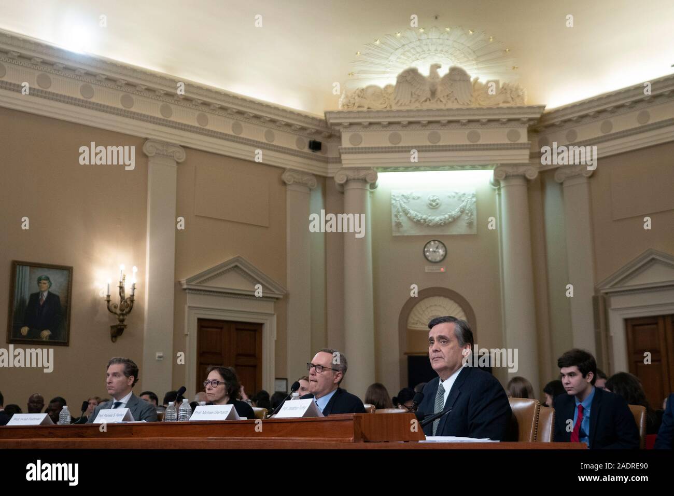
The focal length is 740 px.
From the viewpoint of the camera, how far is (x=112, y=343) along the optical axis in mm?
10812

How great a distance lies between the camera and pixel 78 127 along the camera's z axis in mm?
11070

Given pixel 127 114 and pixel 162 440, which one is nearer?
pixel 162 440

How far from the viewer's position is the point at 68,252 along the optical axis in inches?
420

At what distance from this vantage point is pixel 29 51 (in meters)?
10.5

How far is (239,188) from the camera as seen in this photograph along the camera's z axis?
12633 mm

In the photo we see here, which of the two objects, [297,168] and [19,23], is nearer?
[19,23]

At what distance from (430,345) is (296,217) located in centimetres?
908

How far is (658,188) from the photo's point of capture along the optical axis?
39.7 feet

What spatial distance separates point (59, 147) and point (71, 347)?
291 cm

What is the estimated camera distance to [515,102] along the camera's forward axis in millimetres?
13195

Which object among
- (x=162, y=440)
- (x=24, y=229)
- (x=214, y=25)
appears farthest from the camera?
(x=214, y=25)

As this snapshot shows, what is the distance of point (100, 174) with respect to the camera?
1115 centimetres

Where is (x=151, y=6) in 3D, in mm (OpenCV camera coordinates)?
(-2911, -3780, 11609)

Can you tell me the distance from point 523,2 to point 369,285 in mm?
5394

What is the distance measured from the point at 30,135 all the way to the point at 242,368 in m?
4.85

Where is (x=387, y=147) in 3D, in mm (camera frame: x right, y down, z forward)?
(900, -1786, 13195)

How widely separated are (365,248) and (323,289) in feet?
3.74

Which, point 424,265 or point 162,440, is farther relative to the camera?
point 424,265

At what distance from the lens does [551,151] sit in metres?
13.3

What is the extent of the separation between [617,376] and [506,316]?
723 centimetres

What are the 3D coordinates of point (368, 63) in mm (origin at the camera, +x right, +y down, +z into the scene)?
(585, -3382, 13602)

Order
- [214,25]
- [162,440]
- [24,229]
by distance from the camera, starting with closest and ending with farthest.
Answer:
[162,440]
[24,229]
[214,25]
